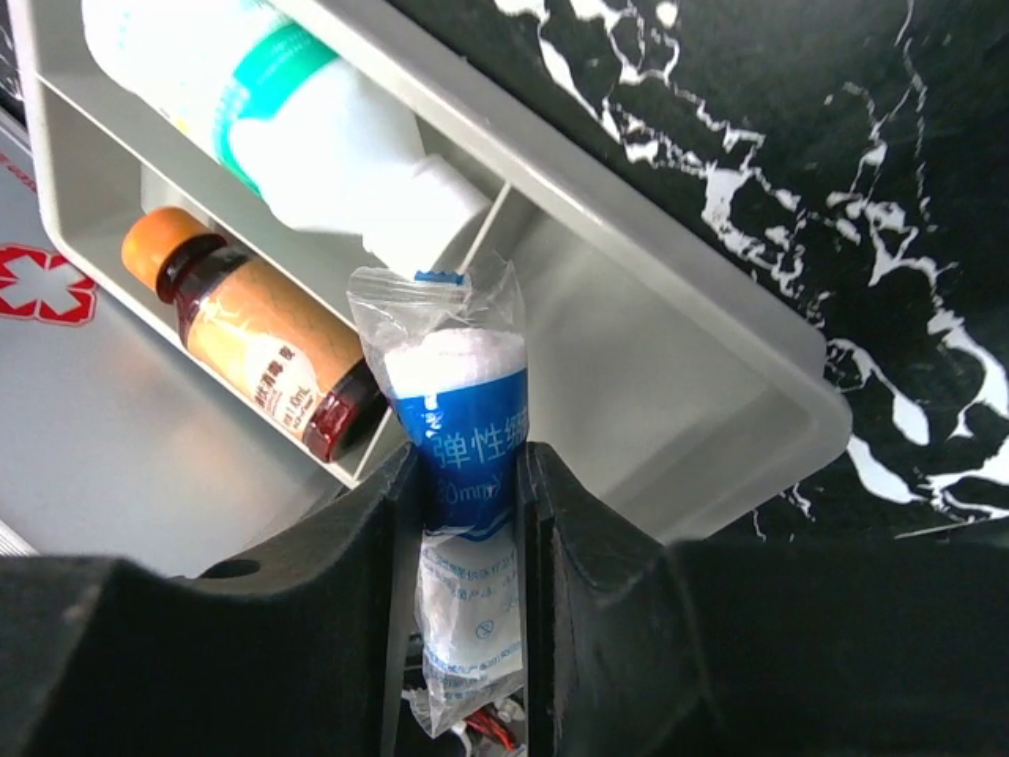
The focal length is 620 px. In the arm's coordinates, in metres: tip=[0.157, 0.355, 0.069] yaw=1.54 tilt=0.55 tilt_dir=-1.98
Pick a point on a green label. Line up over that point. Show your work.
Green label: at (289, 55)
Going straight down, the gripper lands at: (562, 342)
Offset right in the picture: about -0.055 m
Offset up in the picture: about 0.077 m
Picture right, in the arm's axes = (cos(yaw), sin(yaw)) = (cos(1.54), sin(1.54)) = (0.031, 1.000)
Picture up, in the arm's axes = (-sin(yaw), cos(yaw)) = (-1.000, 0.031)
Move = offset right * picture right + offset up * picture up = -0.055 * (0.031, 1.000) + 0.077 * (-1.000, 0.031) = (-0.079, -0.053) m
Goal = tip + move = (0.157, 0.355) + (-0.079, -0.053) = (0.078, 0.302) m
Distance to move = sqrt((-0.079)^2 + (-0.053)^2) = 0.095 m
Lined up already (within 0.02 m)? 0.095 >= 0.02, so no
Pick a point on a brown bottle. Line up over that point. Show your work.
Brown bottle: at (249, 324)
Going straight down, the gripper lands at: (562, 342)
Offset right in the picture: about -0.086 m
Offset up in the picture: about 0.000 m
Picture right, in the arm's axes = (cos(yaw), sin(yaw)) = (cos(1.54), sin(1.54)) = (0.031, 1.000)
Picture up, in the arm's axes = (-sin(yaw), cos(yaw)) = (-1.000, 0.031)
Move = offset right * picture right + offset up * picture up = -0.086 * (0.031, 1.000) + 0.000 * (-1.000, 0.031) = (-0.003, -0.086) m
Goal = tip + move = (0.157, 0.355) + (-0.003, -0.086) = (0.154, 0.269) m
Distance to move = sqrt((-0.003)^2 + (-0.086)^2) = 0.086 m
Lined up already (within 0.02 m)? 0.086 >= 0.02, so no
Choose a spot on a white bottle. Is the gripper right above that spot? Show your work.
White bottle: at (268, 101)
Going straight down, the gripper lands at: (562, 342)
Offset right in the picture: about -0.056 m
Offset up in the picture: about 0.069 m
Picture right, in the arm's axes = (cos(yaw), sin(yaw)) = (cos(1.54), sin(1.54)) = (0.031, 1.000)
Picture up, in the arm's axes = (-sin(yaw), cos(yaw)) = (-1.000, 0.031)
Move = offset right * picture right + offset up * picture up = -0.056 * (0.031, 1.000) + 0.069 * (-1.000, 0.031) = (-0.071, -0.054) m
Goal = tip + move = (0.157, 0.355) + (-0.071, -0.054) = (0.086, 0.301) m
Distance to move = sqrt((-0.071)^2 + (-0.054)^2) = 0.089 m
Lined up (within 0.02 m)? 0.089 >= 0.02, so no
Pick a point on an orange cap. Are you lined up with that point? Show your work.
Orange cap: at (163, 229)
Going straight down, the gripper lands at: (562, 342)
Offset right in the picture: about -0.131 m
Offset up in the picture: about 0.017 m
Picture right, in the arm's axes = (cos(yaw), sin(yaw)) = (cos(1.54), sin(1.54)) = (0.031, 1.000)
Picture up, in the arm's axes = (-sin(yaw), cos(yaw)) = (-1.000, 0.031)
Move = offset right * picture right + offset up * picture up = -0.131 * (0.031, 1.000) + 0.017 * (-1.000, 0.031) = (-0.021, -0.130) m
Goal = tip + move = (0.157, 0.355) + (-0.021, -0.130) = (0.136, 0.225) m
Distance to move = sqrt((-0.021)^2 + (-0.130)^2) = 0.132 m
Lined up (within 0.02 m)? 0.132 >= 0.02, so no
